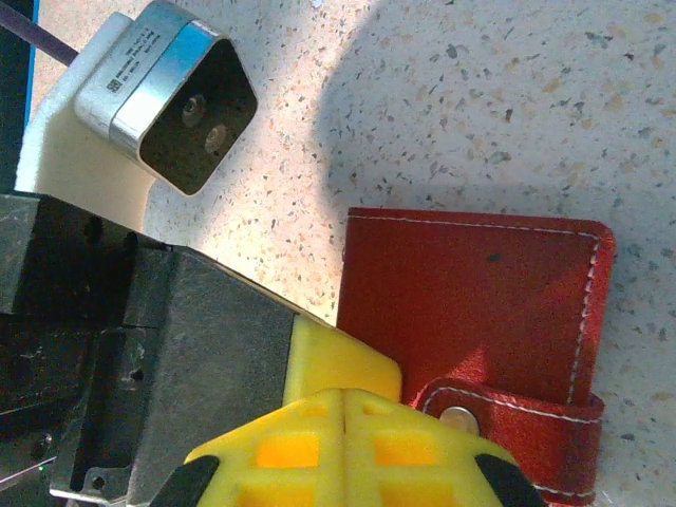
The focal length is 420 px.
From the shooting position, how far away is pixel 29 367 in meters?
0.085

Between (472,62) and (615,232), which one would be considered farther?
(472,62)

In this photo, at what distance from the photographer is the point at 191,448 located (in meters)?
0.092

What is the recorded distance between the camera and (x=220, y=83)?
4.73 inches

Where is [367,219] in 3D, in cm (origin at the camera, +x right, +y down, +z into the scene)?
(0.9, -1.2, 13.0)

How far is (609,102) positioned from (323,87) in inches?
3.98

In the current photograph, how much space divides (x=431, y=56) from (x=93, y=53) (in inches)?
3.88

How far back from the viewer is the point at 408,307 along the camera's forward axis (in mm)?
118

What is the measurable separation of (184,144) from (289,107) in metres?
0.068

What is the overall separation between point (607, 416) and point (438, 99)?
0.328 feet

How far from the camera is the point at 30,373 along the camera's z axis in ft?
0.281

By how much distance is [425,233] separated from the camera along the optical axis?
0.383 feet

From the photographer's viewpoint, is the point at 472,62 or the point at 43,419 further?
the point at 472,62

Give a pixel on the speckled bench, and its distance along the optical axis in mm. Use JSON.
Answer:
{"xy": [496, 95], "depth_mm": 119}

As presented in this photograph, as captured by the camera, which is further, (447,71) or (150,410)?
(447,71)

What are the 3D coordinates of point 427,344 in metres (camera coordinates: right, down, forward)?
(0.024, 0.024, 0.114)

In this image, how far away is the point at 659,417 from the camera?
9.3 centimetres

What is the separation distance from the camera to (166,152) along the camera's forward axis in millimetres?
117
